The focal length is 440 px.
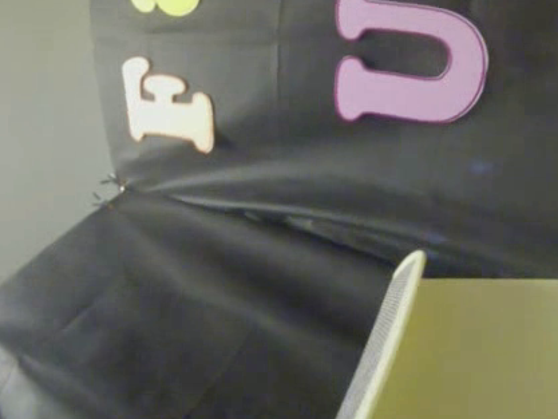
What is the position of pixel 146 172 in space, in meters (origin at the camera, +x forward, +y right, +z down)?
(1.199, -0.368, -0.134)

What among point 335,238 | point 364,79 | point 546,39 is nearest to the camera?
point 546,39

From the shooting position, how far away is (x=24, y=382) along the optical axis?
0.749m

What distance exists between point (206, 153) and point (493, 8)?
2.427ft

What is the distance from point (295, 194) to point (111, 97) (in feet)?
2.017

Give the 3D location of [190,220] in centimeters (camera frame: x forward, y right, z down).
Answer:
(112.2, -22.7, 2.6)

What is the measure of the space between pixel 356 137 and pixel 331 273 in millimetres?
327

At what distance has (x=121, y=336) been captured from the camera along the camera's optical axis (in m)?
0.834

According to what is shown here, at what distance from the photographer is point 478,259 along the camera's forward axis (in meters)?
0.844

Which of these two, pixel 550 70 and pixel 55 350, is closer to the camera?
pixel 550 70

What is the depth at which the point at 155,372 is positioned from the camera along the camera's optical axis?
742 mm

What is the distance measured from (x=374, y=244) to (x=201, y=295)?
0.394 meters

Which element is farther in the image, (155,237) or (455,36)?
(155,237)

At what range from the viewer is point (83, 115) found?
4.085 ft

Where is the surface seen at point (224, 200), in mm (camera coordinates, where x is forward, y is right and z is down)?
(1106, -137, -30)

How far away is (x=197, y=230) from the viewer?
1083mm

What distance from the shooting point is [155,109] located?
1.080 metres

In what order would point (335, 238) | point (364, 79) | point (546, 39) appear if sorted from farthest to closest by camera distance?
point (335, 238)
point (364, 79)
point (546, 39)

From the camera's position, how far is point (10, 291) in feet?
3.371

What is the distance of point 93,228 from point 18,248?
33.6 cm

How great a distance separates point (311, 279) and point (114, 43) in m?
0.869

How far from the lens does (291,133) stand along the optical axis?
93.8 centimetres

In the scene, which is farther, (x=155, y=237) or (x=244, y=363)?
(x=155, y=237)
